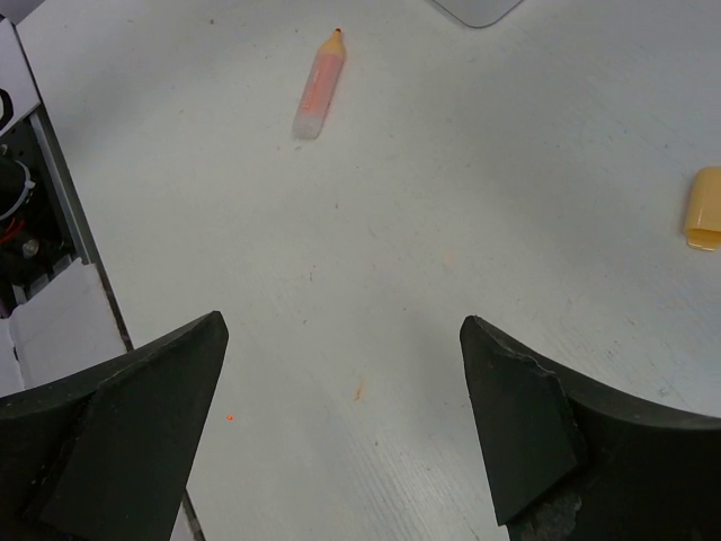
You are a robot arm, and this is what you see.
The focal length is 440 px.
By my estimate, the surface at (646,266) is 25 cm from the camera.
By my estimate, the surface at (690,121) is 27 cm from the camera.
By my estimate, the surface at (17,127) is 49 cm from the camera.
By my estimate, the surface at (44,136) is 47 cm from the camera.
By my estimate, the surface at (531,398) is 9 cm from the camera.
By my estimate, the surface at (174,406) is 11 cm from the camera.
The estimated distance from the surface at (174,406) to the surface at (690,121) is 32 cm.
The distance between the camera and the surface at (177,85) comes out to 43 cm.
